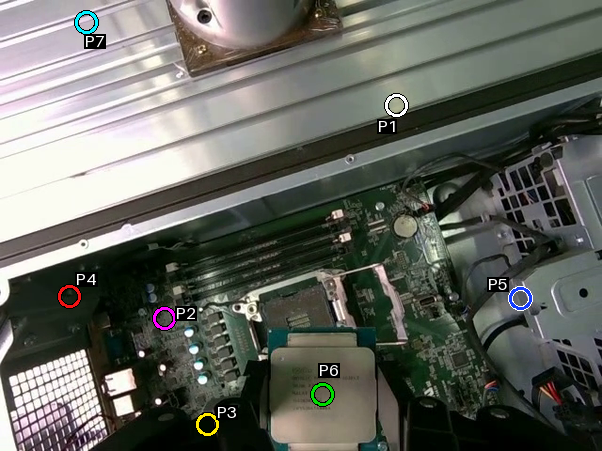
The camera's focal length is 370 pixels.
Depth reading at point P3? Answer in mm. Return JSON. {"answer_mm": 101}
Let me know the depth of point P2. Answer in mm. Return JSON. {"answer_mm": 325}
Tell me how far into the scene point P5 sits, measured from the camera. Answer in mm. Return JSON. {"answer_mm": 251}
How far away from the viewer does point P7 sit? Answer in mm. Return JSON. {"answer_mm": 376}
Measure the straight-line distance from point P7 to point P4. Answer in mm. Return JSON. {"answer_mm": 294}
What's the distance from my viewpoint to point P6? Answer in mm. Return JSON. {"answer_mm": 146}
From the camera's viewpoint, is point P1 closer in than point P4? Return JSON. {"answer": false}
